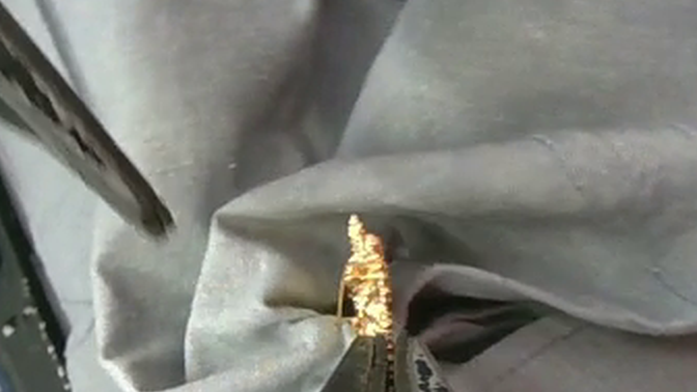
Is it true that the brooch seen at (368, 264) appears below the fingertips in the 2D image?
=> no
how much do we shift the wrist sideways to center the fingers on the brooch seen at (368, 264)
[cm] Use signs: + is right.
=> -0.5
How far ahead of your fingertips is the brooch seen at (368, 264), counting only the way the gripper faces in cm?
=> 1.6
